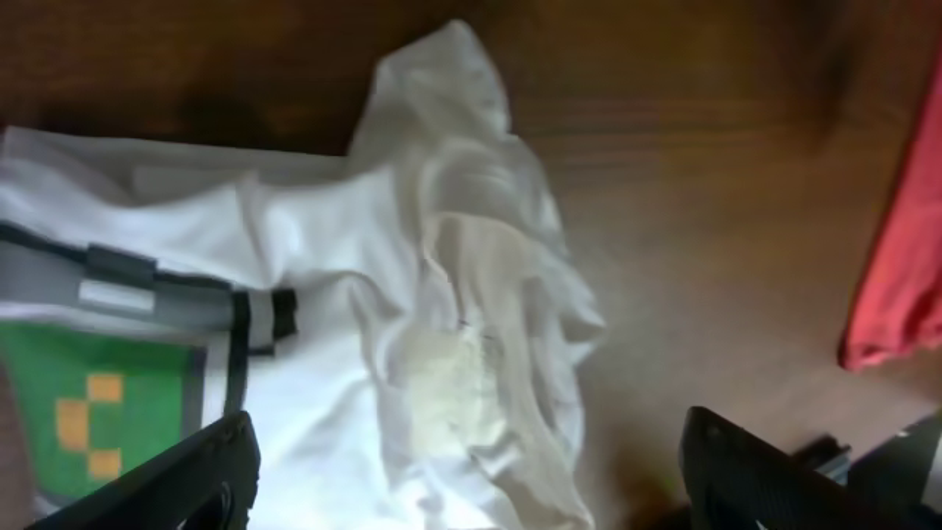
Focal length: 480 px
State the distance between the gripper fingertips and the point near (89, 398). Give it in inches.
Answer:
5.8 inches
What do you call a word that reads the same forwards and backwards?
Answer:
A word that reads the same in both directions is called a palindrome.
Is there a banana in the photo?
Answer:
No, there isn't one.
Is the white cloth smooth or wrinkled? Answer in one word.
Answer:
Wrinkled
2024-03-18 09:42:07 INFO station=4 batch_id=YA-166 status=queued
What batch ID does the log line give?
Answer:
YA-166
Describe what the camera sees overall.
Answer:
A crumpled white cloth with a printed design in green, grey, black and orange lies on a brown wooden surface. Part of a red fabric item shows at the right edge, and dark gripper fingers reach in from the bottom. The picture is somewhat blurry.
